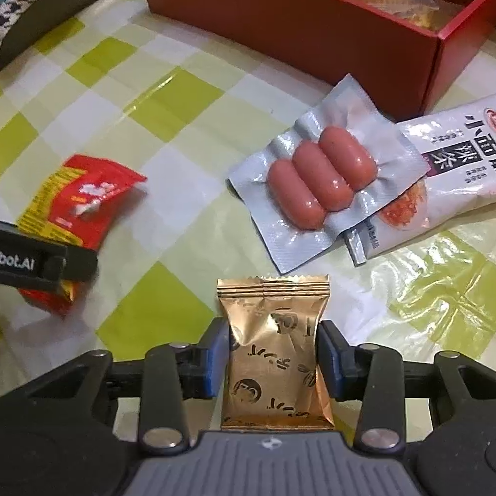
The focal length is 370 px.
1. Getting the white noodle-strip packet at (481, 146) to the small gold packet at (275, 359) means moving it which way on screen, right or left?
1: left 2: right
1
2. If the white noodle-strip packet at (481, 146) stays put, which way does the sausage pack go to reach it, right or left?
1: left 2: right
2
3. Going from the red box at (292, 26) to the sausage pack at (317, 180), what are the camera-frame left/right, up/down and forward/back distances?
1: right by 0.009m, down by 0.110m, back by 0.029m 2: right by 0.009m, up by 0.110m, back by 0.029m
1
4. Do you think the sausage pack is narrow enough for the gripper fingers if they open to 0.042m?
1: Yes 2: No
2
